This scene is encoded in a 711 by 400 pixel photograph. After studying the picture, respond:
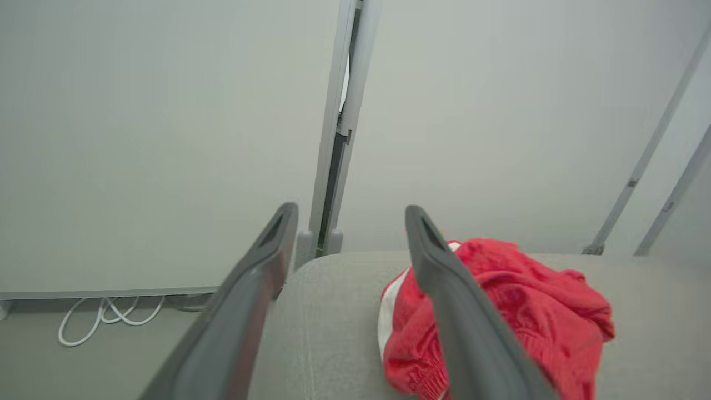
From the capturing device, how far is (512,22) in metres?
0.608

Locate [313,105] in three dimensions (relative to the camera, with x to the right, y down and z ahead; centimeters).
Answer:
(-8.4, -19.4, 56.2)

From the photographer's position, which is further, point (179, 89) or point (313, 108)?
point (313, 108)

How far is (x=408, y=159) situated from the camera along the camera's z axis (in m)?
0.690

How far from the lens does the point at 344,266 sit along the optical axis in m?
0.389

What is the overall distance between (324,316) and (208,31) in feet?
1.616

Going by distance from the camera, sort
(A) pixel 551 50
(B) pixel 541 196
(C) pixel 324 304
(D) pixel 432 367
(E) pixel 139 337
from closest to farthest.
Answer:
(D) pixel 432 367, (C) pixel 324 304, (E) pixel 139 337, (A) pixel 551 50, (B) pixel 541 196

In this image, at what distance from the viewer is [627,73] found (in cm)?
79.0

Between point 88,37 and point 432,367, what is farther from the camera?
point 88,37

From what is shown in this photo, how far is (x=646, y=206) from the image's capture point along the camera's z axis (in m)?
0.866

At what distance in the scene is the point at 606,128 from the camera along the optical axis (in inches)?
34.33

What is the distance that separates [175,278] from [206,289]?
0.076m

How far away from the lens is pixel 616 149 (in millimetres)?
941

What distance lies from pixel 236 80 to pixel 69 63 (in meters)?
0.254

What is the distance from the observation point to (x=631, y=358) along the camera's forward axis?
0.296 meters

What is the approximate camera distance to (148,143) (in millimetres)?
493

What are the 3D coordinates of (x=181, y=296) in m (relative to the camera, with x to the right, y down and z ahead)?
(-0.458, 0.259, 0.710)

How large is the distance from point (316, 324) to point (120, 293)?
0.581 meters

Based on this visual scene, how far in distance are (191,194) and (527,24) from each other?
853 mm

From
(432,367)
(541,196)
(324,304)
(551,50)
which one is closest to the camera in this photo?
(432,367)

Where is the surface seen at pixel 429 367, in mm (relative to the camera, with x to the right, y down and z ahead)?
(56, 126, 200)

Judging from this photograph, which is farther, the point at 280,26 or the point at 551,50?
the point at 551,50

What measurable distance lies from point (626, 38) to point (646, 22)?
89 millimetres
